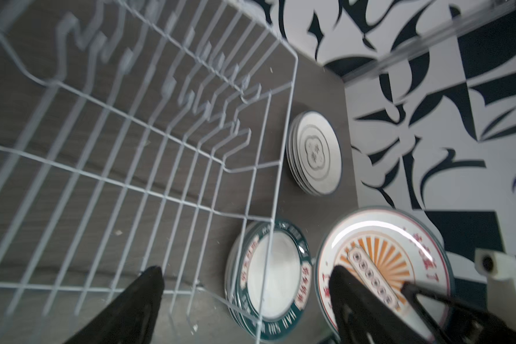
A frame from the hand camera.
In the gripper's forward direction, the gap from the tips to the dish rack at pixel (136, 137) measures 0.203 m.
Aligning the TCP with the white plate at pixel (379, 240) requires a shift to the right.
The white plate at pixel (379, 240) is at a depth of 0.275 m.
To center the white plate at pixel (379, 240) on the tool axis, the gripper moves 0.193 m to the right and 0.122 m down.
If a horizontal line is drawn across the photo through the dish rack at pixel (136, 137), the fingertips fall below it.
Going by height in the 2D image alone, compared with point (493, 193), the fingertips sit lower.
